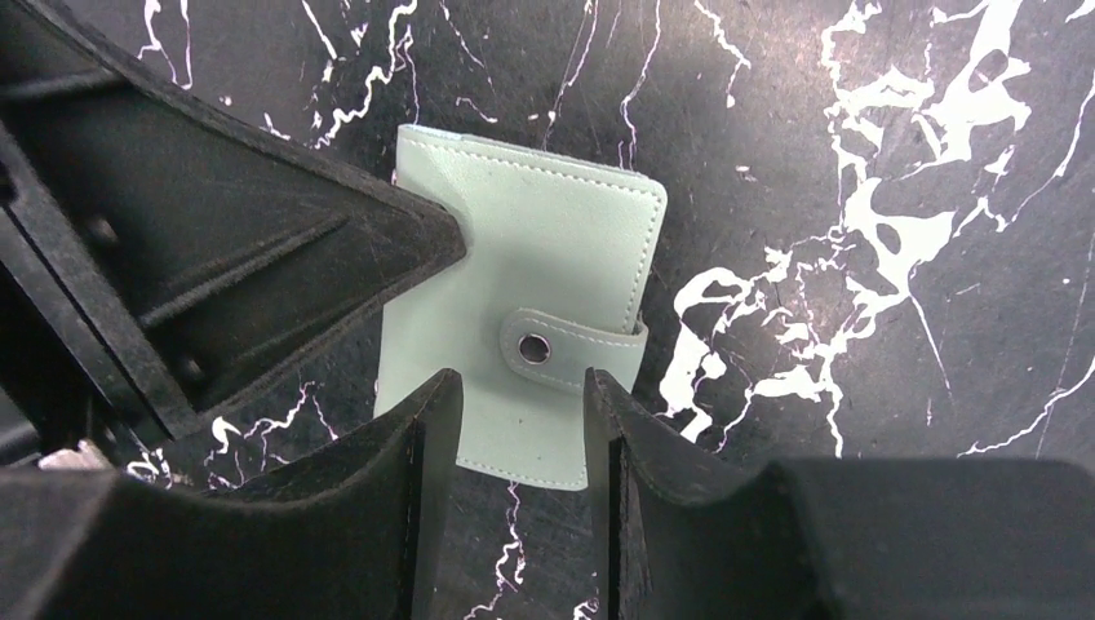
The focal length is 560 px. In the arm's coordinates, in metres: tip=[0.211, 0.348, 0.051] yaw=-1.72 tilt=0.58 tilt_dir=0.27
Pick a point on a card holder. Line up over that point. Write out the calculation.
Card holder: at (522, 317)
Going straight down, the gripper lands at: (542, 346)
Gap right in the picture ≈ -0.006 m
Gap up in the picture ≈ 0.009 m
Picture right, in the arm's axes = (cos(yaw), sin(yaw)) = (cos(-1.72), sin(-1.72)) = (-0.149, -0.989)
Picture up, in the arm's axes = (-sin(yaw), cos(yaw)) = (0.989, -0.149)
Move = gap right × picture right + gap up × picture up = -0.006 × (-0.149, -0.989) + 0.009 × (0.989, -0.149) = (0.010, 0.005) m
New position = tip + move = (0.211, 0.348) + (0.010, 0.005) = (0.221, 0.353) m
Distance to move = √(0.010² + 0.005²) = 0.011 m
Lined up already (within 0.02 m)? 0.011 < 0.02, so yes
